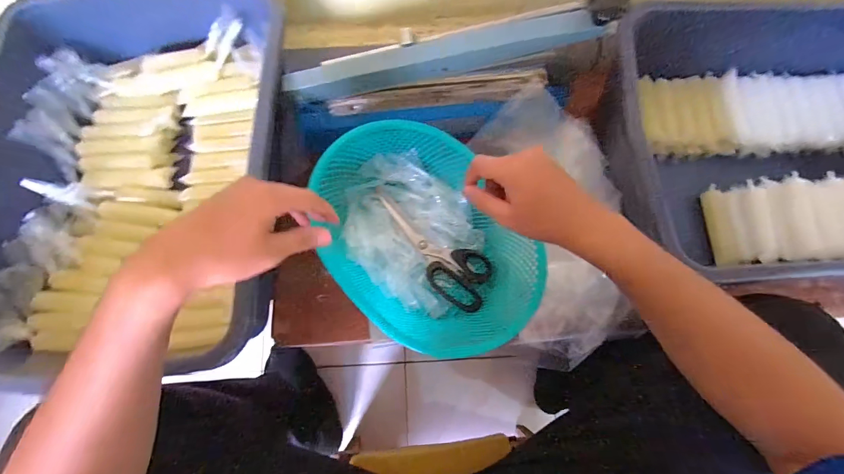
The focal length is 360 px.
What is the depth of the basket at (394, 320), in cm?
46.6
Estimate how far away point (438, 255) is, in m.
0.50
